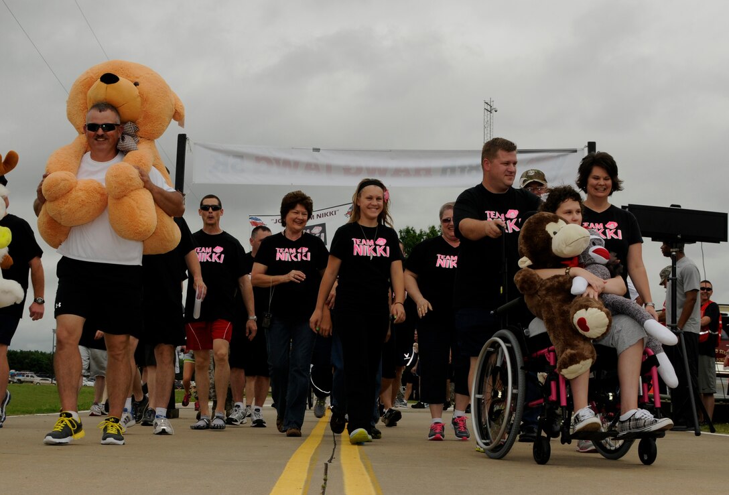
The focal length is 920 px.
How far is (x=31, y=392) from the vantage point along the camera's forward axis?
79.1 feet

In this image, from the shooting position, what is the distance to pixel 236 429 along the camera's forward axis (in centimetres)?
945

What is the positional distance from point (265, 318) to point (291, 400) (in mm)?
900

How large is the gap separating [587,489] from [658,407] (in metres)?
1.23

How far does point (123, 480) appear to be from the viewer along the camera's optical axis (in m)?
4.37

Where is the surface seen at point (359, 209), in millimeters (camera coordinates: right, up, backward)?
(-43, 319, -7816)

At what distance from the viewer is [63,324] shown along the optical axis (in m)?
6.37

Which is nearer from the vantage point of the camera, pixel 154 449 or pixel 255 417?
pixel 154 449

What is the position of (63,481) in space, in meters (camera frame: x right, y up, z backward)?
(-1.39, -1.08, -4.25)

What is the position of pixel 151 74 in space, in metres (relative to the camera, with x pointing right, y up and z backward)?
(-1.65, 1.34, -7.12)

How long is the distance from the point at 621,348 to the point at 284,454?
227cm

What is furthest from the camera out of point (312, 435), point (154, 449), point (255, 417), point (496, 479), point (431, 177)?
point (431, 177)

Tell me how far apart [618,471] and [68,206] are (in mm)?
4038

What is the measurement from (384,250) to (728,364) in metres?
7.53

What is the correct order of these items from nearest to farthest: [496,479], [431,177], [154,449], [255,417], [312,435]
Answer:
[496,479] < [154,449] < [312,435] < [255,417] < [431,177]

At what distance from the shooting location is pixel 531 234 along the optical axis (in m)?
5.80

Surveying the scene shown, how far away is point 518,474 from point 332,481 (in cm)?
112

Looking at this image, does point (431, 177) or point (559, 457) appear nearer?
point (559, 457)

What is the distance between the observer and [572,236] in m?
5.57

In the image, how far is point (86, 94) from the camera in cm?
691

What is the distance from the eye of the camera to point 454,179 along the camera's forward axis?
13.6 m

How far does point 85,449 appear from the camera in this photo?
238 inches
